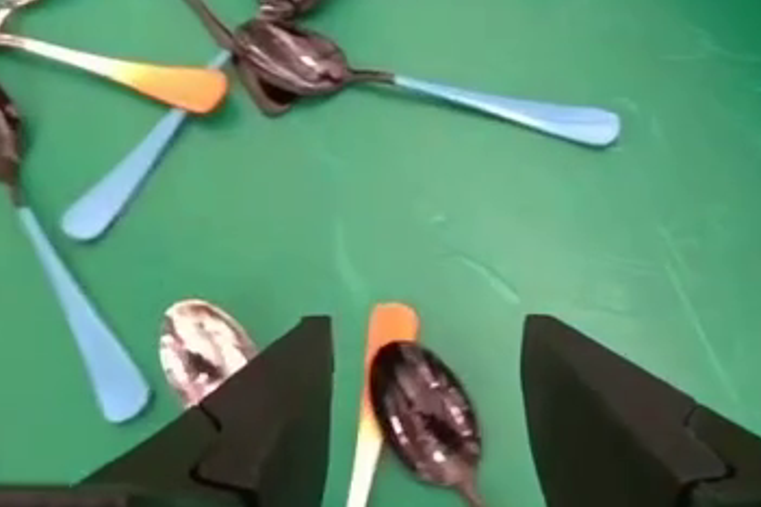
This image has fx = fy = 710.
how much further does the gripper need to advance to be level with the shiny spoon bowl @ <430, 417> 11.1 cm.
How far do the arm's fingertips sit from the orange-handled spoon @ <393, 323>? 16.4 cm.
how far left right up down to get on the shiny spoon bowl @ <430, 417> Right: 1.6 cm, down: 9.1 cm.
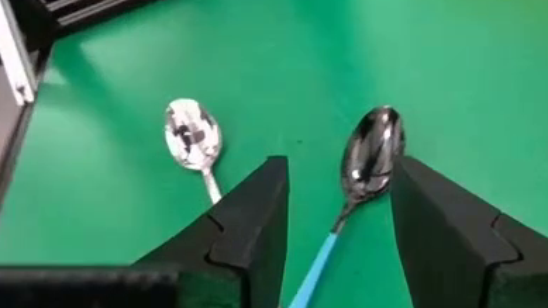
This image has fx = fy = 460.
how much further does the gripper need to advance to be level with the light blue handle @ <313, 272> 12.5 cm.
